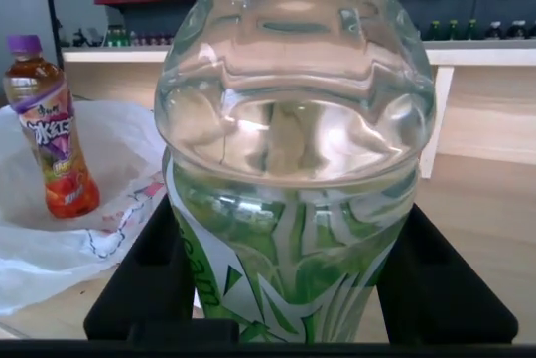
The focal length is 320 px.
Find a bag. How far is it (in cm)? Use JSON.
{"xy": [19, 254], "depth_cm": 31.5}
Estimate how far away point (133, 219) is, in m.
0.34
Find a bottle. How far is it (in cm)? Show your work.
Position in the image: (35, 84)
Endpoints: (18, 35), (78, 215)
Size in the image = sqrt((78 - 18)**2 + (215 - 35)**2) = 190 px
Real size ~ 22.7 cm
Distance from the camera = focal length * real size / size in the image = 320 * 22.7 / 190 = 38.2 cm
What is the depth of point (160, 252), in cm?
8.7
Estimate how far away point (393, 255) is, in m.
0.09
